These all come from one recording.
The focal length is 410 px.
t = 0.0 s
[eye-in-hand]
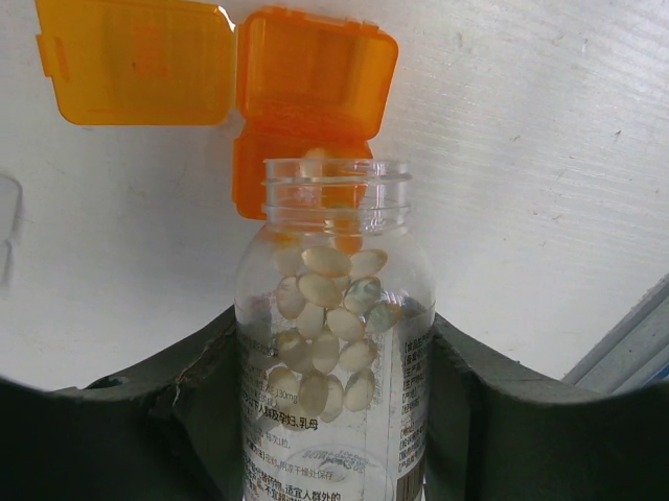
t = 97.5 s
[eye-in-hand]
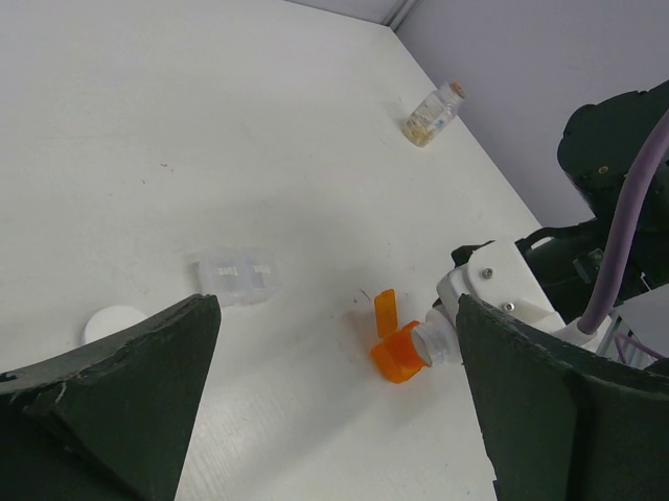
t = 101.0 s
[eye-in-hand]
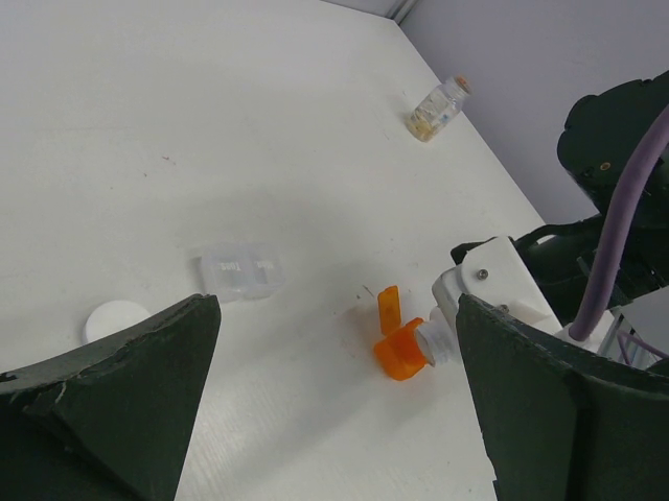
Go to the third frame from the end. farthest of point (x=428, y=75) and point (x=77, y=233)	point (x=77, y=233)
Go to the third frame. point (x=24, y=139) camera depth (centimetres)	28.7
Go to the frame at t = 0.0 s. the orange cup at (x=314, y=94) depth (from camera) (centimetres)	10.8
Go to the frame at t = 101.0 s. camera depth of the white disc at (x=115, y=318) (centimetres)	26.1
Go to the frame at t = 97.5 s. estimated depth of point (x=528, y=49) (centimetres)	71.8
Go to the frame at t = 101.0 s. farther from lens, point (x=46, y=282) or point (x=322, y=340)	point (x=322, y=340)
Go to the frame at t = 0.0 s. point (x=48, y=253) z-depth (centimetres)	15.9
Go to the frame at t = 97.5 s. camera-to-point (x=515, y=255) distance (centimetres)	22.1
